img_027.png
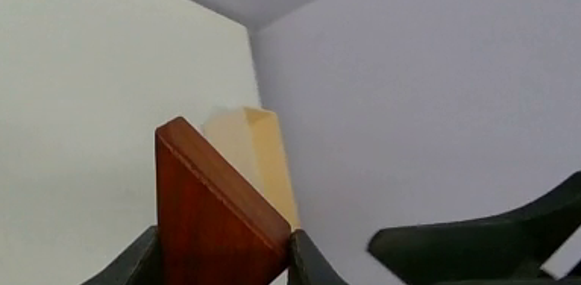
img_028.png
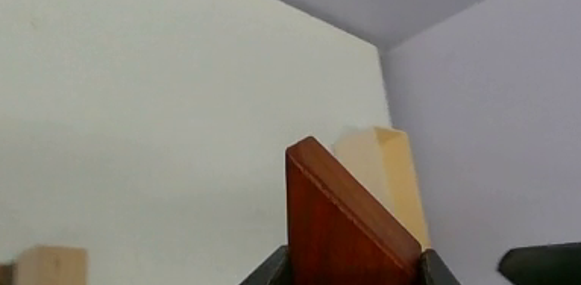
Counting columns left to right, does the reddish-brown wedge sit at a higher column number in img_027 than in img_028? no
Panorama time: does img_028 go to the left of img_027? yes
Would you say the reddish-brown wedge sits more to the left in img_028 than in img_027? no
